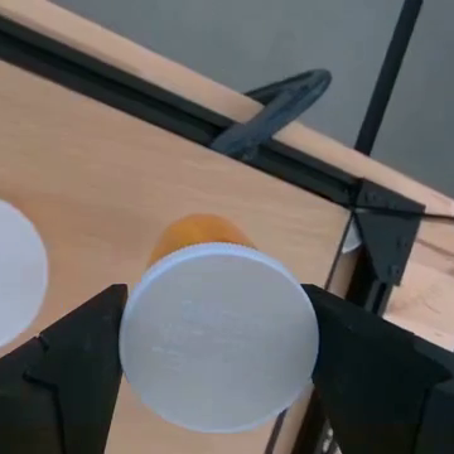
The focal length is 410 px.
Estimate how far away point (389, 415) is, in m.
0.067
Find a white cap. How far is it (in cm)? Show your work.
Location: (220, 328)
Endpoints: (120, 337), (318, 337)
Size in the image = 318 - 120 = 198 px
Physical size ~ 4.4 cm
Depth = focal length * physical size / size in the image = 410 * 4.4 / 198 = 9.1 cm
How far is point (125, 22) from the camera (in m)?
1.007
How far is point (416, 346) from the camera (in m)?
0.069
